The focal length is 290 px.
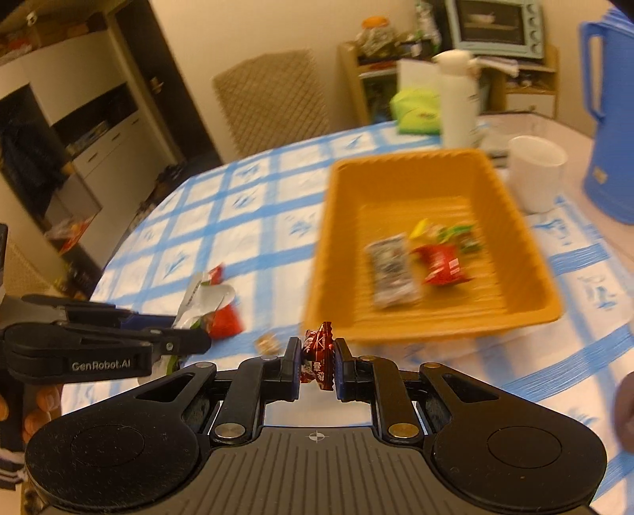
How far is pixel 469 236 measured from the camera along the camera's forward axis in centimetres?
31.0

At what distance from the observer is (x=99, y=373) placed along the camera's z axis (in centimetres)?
11.1

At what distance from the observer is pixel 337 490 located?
41 mm

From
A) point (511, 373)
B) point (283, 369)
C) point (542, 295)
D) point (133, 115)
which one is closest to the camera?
point (283, 369)

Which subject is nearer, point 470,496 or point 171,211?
point 470,496

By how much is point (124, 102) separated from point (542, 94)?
3349 millimetres

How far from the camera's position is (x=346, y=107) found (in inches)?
49.89

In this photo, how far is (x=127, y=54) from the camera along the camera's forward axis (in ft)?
6.313

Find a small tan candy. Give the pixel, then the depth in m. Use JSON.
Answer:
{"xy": [267, 342], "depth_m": 0.296}

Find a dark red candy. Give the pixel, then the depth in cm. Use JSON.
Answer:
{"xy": [317, 352], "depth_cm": 12.7}

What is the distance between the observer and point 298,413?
0.815 feet

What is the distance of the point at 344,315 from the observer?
11.19 inches

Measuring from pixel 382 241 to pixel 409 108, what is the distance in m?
0.350

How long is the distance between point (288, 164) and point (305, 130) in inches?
27.47

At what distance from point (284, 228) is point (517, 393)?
1.191 ft

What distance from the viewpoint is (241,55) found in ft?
3.446

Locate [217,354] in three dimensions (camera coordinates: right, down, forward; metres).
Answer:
(-0.112, 0.091, 0.314)

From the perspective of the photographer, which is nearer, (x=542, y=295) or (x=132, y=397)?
(x=132, y=397)

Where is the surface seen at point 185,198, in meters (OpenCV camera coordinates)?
(-0.300, -0.174, 0.617)
